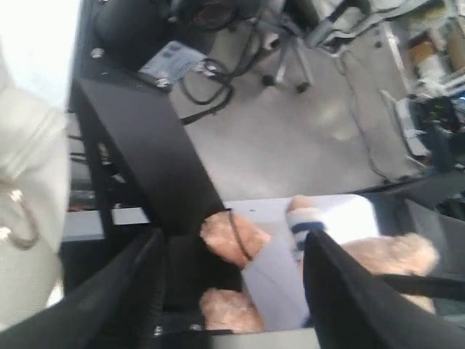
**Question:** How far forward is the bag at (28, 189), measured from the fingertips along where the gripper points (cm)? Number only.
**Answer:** 4.5

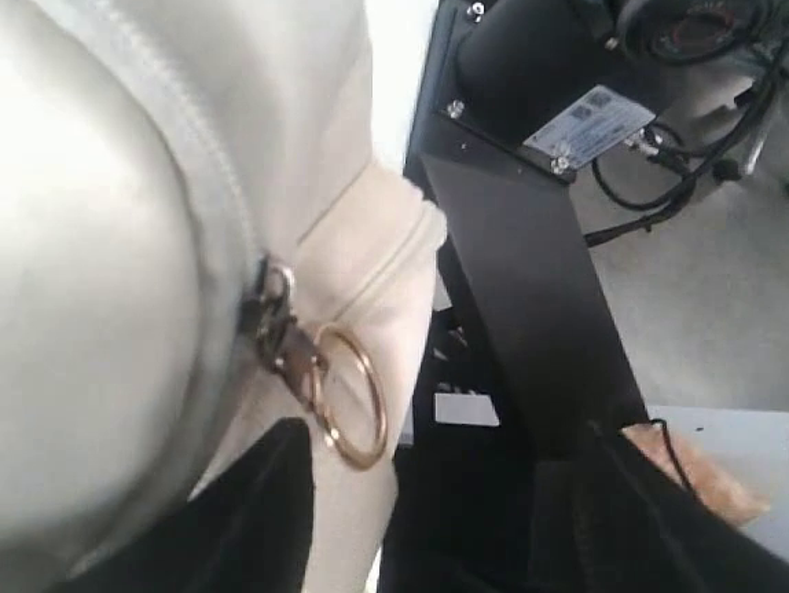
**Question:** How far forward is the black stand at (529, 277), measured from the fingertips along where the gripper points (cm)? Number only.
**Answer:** 26.2

